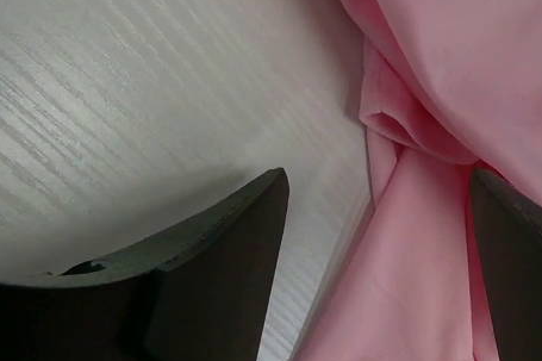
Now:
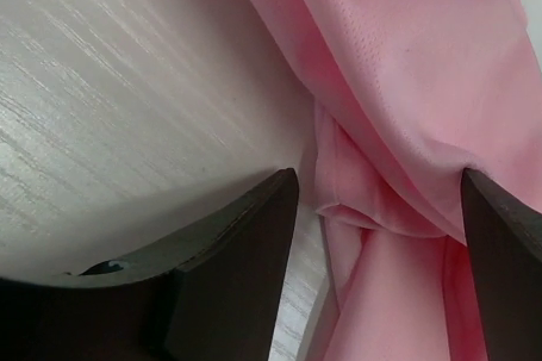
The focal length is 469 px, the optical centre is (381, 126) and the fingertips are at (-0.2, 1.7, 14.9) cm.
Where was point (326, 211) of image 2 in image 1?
[370, 119]
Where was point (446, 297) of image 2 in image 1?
[467, 222]
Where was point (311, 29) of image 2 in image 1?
out of view
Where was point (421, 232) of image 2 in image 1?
[449, 158]
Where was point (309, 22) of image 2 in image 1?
out of view
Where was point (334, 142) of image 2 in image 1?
[378, 68]
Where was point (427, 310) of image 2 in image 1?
[449, 234]
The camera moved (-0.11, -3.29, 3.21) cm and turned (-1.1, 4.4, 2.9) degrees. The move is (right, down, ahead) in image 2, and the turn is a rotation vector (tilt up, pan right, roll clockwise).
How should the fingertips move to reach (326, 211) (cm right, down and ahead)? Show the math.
In image 1: (370, 119)
Lens distortion: small
Without the rotation = (370, 119) rotated by (1.1, -4.4, -2.9) degrees = (333, 111)
Parallax in y = 111 − 211 = -100 px
Pixels from centre = 111 − 126 = -15 px
Depth = (focal length × move down − pixels from centre × move ahead) ÷ parallax = (469 × (-3.29) − (-15) × 3.21) ÷ (-100) = (-1543.01 − (-48.15)) ÷ (-100) = -1494.86 ÷ (-100) = 14.9 cm
Right of the camera = (x − centre x) × depth ÷ focal length = (326 − 381) × 14.9 ÷ 469 = -1.7 cm
Down from the camera = (y − centre y) × depth ÷ focal length = (211 − 126) × 14.9 ÷ 469 = 2.7 cm
Offset = (right, down, depth) − fingertips = (-1.7, 2.7, 14.9) − (-0.2, 1.7, 14.9) = (-1.5, 1.0, 0.0) cm
Between the fingers? yes
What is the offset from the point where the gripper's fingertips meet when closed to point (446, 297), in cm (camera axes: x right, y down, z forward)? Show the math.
In image 1: (467, 222)
Lens distortion: small
Without the rotation = (467, 222) rotated by (1.1, -4.4, -2.9) degrees = (434, 208)
Parallax in y = 208 − 297 = -89 px
Pixels from centre = 208 − 126 = 82 px
Depth = (focal length × move down − pixels from centre × move ahead) ÷ parallax = (469 × (-3.29) − 82 × 3.21) ÷ (-89) = (-1543.01 − 263.22) ÷ (-89) = -1806.23 ÷ (-89) = 20.3 cm
Right of the camera = (x − centre x) × depth ÷ focal length = (446 − 381) × 20.3 ÷ 469 = 2.8 cm
Down from the camera = (y − centre y) × depth ÷ focal length = (297 − 126) × 20.3 ÷ 469 = 7.4 cm
Offset = (right, down, depth) − fingertips = (2.8, 7.4, 20.3) − (-0.2, 1.7, 14.9) = (3.0, 5.7, 5.4) cm
Between the fingers? no
